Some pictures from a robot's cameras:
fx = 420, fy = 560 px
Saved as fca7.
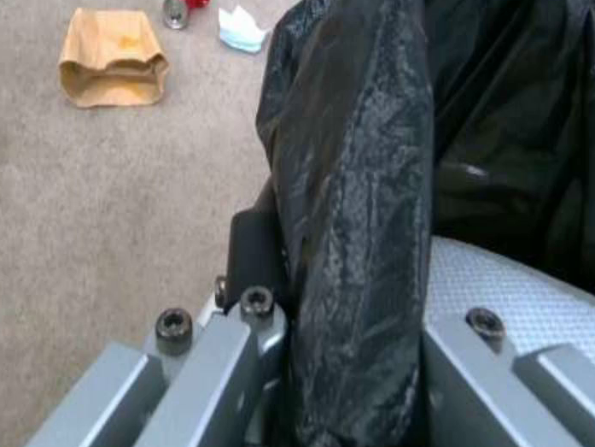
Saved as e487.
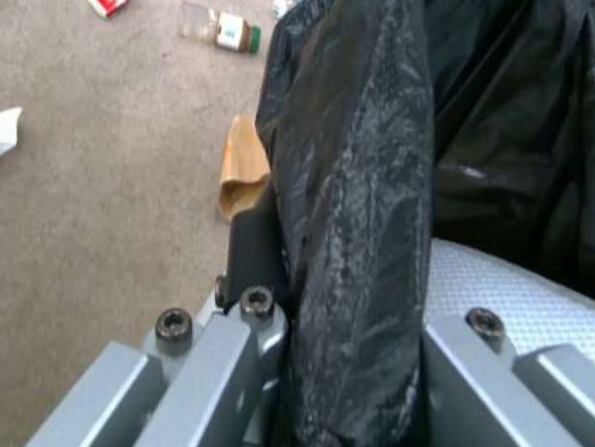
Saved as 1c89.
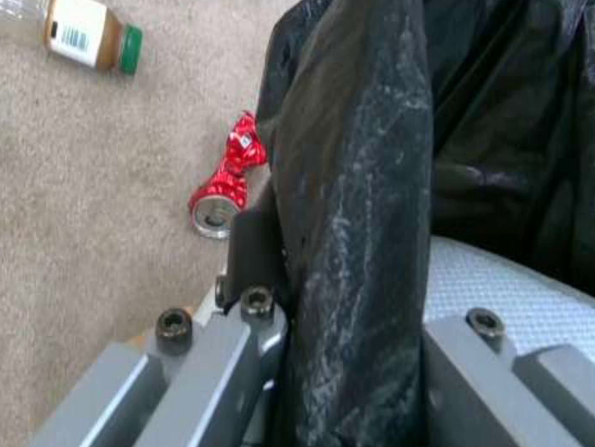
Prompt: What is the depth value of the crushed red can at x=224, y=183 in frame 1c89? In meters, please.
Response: 0.426m.

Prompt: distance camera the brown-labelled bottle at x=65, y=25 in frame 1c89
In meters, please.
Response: 0.387m.

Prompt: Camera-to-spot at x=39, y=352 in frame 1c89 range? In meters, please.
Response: 0.331m.

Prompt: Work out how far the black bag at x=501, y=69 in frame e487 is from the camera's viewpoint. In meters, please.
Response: 0.176m.

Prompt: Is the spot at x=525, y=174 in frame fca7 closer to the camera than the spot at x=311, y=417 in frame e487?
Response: No.

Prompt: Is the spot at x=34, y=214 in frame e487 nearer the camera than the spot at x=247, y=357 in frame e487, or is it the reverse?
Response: The spot at x=247, y=357 in frame e487.

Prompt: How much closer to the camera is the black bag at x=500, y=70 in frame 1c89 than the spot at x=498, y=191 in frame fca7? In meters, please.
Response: 0.033m.

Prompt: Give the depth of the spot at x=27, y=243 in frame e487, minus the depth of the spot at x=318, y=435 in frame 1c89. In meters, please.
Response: 0.423m.

